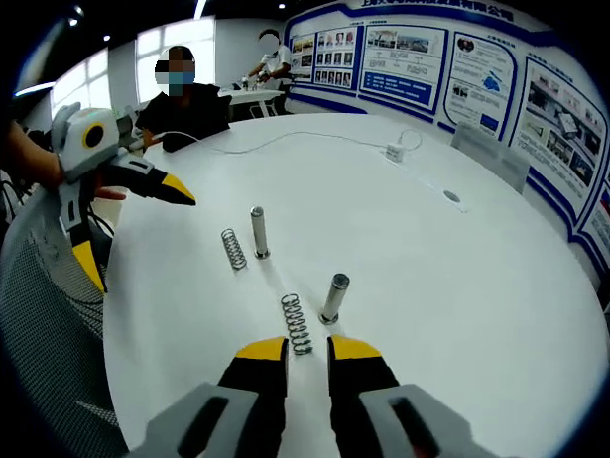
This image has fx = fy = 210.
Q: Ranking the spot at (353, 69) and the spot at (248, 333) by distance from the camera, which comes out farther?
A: the spot at (353, 69)
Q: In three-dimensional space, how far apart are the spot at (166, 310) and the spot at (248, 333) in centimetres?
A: 8.7 cm
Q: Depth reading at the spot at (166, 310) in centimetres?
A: 15.7 cm
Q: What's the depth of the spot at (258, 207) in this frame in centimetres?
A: 18.4 cm
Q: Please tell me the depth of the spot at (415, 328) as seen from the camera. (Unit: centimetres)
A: 15.8 cm
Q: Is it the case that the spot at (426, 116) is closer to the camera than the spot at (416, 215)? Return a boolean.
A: false
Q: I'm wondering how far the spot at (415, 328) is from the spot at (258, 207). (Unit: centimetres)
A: 18.3 cm
